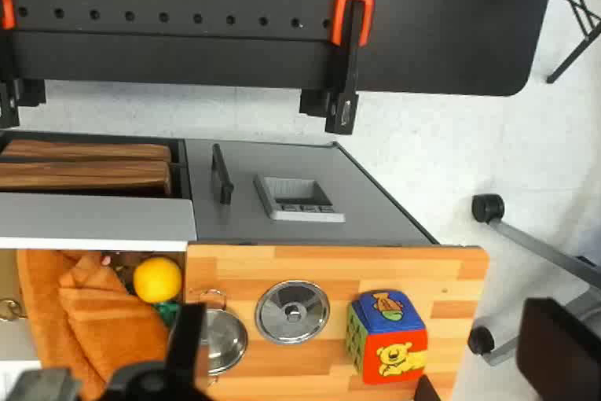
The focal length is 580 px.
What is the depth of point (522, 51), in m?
0.484
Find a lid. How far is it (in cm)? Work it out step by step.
Position in the image: (292, 310)
Edges: (255, 312), (328, 312)
Size in the image = 328 − 255 = 73 px
True size ≈ 9.3 cm
Depth = focal length × true size ÷ size in the image = 580 × 9.3 ÷ 73 = 73.9 cm
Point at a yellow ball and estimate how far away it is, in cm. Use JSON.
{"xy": [159, 273], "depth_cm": 70.9}
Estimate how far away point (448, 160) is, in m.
1.244
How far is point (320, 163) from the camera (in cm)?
104.1
